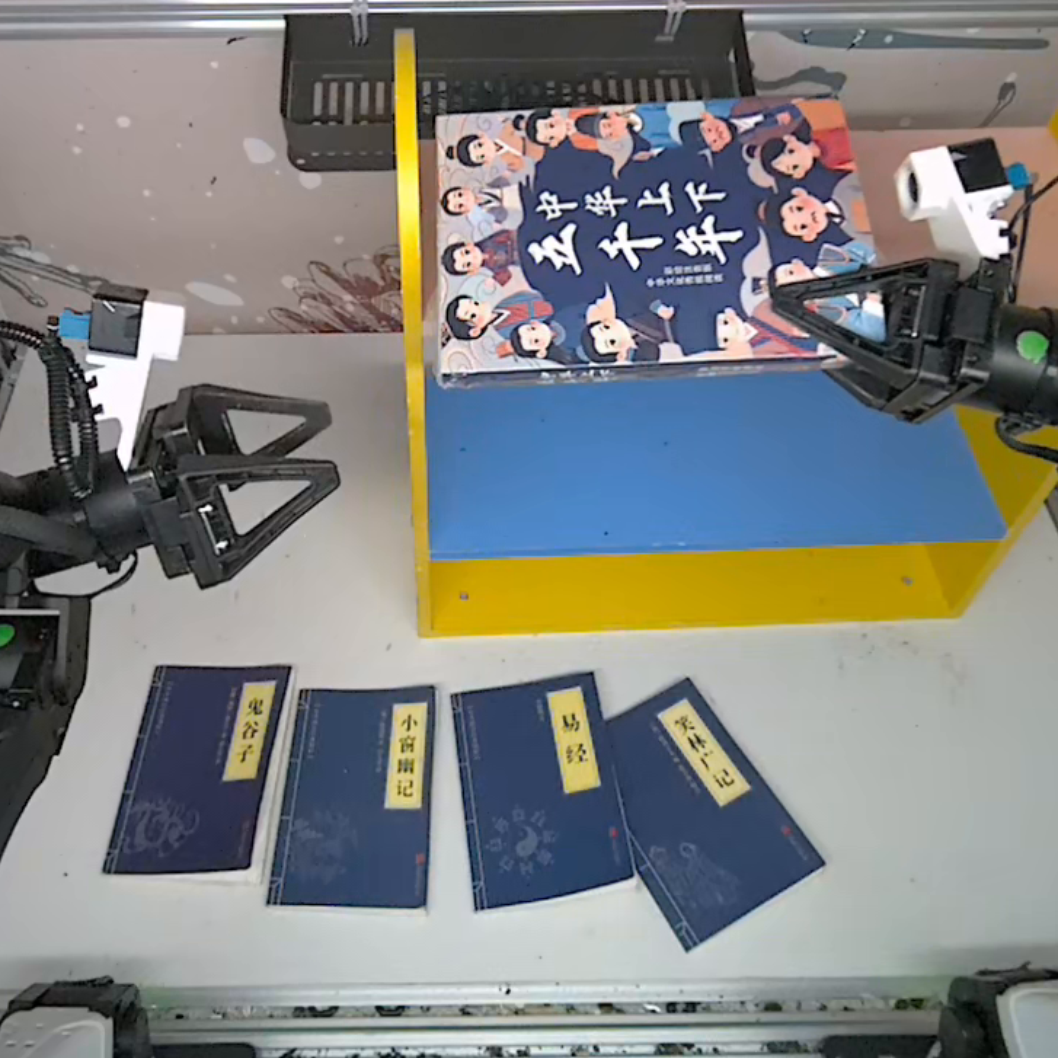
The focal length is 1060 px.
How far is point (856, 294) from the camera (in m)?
0.556
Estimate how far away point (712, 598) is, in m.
0.996
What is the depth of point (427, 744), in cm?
89.7
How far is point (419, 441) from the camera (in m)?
0.765
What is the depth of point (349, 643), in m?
0.979
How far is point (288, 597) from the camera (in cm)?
101.5
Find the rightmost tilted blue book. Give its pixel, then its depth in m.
(702, 824), 0.858 m
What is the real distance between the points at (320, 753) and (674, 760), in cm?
30.0
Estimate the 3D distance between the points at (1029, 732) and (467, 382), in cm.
64.6
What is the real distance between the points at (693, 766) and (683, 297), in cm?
48.6
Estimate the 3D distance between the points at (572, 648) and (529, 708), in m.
0.079
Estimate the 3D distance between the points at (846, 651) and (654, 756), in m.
0.221
